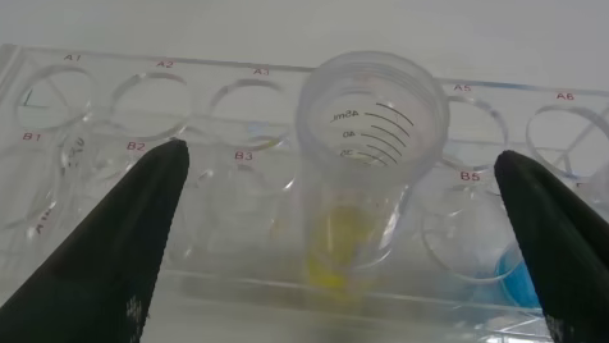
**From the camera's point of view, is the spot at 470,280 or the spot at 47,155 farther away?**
the spot at 47,155

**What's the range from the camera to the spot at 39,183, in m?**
0.226 metres

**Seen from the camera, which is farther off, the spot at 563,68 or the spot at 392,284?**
the spot at 563,68

